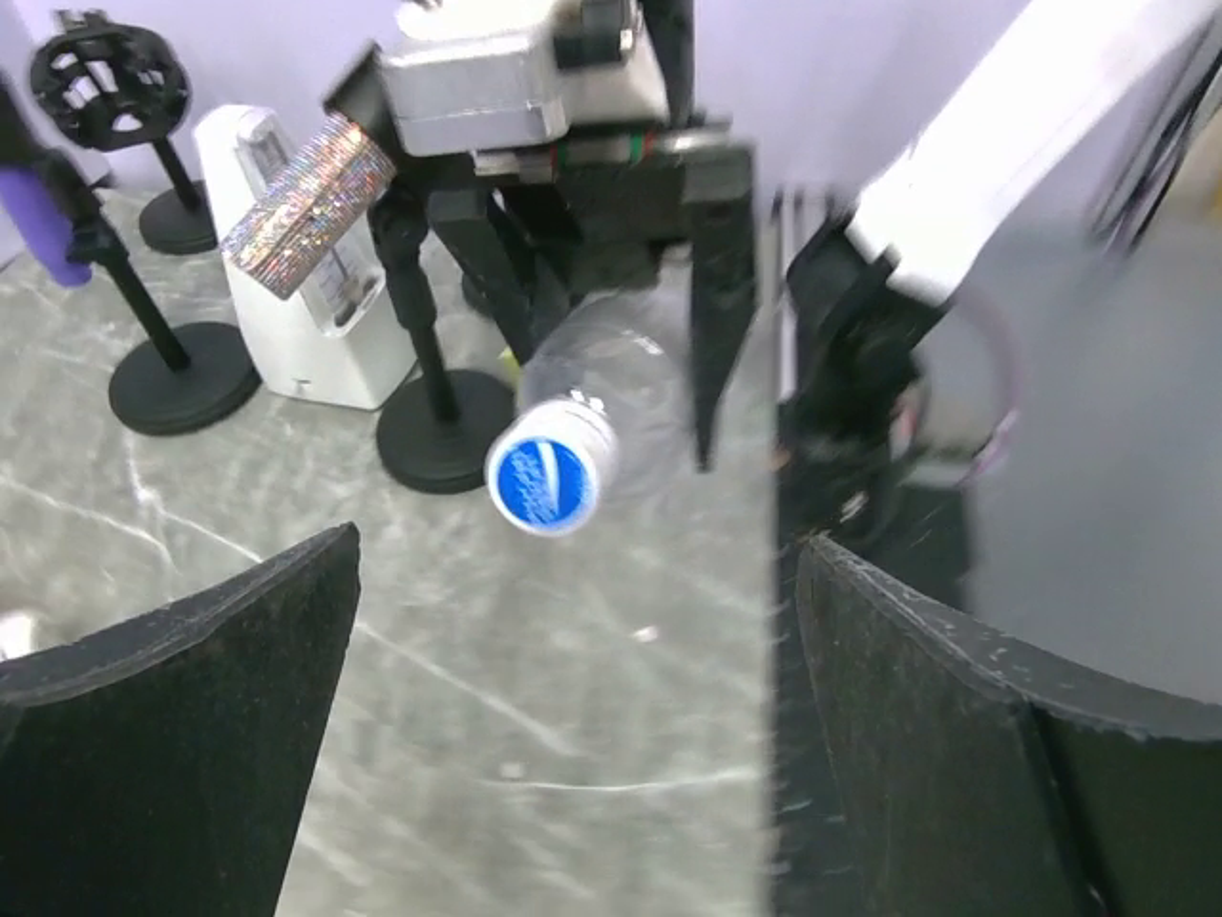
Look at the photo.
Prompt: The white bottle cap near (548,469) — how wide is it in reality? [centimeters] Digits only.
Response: 3.6

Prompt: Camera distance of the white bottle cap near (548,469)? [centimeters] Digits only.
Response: 18.7

